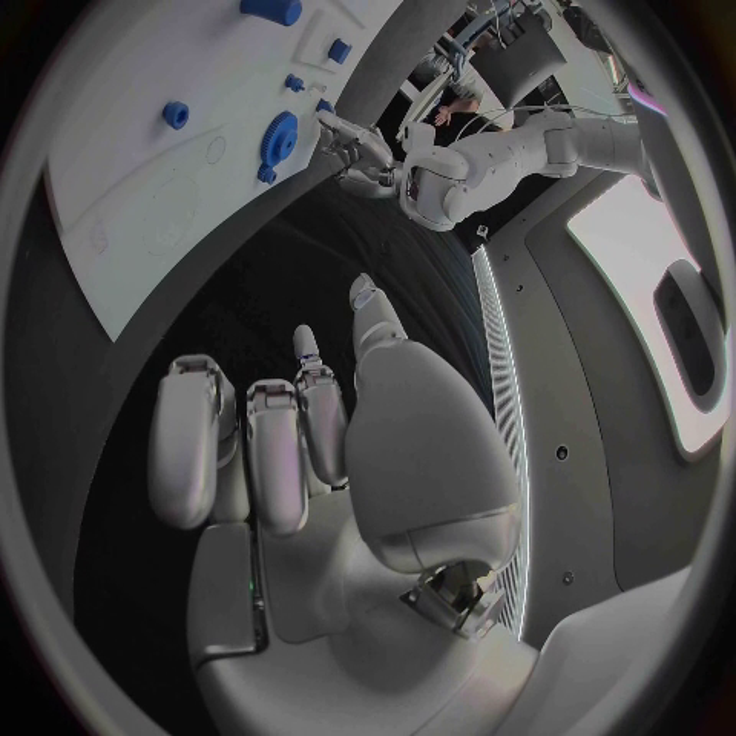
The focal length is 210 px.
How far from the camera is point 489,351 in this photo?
1.544 meters

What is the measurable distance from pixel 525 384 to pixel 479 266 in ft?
5.354

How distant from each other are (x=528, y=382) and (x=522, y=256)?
128.5 cm

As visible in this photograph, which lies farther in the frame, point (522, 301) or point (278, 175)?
point (522, 301)

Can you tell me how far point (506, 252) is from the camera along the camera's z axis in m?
1.925

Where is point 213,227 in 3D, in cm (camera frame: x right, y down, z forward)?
(-17.7, -13.5, 18.8)

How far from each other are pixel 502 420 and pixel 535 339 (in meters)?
0.578

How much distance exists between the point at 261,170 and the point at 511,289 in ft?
7.094

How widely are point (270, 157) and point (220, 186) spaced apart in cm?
7.2

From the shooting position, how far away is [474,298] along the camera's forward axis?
1.835 m

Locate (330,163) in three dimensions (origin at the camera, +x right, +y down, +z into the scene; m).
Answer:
(-0.085, -0.442, 0.450)

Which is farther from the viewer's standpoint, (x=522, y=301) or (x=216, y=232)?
(x=522, y=301)

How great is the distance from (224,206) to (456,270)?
6.537ft

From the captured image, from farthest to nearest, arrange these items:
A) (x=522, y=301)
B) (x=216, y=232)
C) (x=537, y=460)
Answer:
1. (x=522, y=301)
2. (x=537, y=460)
3. (x=216, y=232)

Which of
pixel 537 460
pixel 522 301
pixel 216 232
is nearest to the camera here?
pixel 216 232

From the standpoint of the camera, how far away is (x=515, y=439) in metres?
1.039

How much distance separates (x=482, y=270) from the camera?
2.178m

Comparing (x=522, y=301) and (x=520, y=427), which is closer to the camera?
(x=520, y=427)

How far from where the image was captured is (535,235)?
1.604 m

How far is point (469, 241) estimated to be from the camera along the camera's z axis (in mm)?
2495

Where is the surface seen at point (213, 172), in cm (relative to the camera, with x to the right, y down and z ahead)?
(-14.2, -15.0, 13.3)

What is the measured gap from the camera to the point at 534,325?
1265mm

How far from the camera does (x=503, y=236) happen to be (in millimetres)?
2099
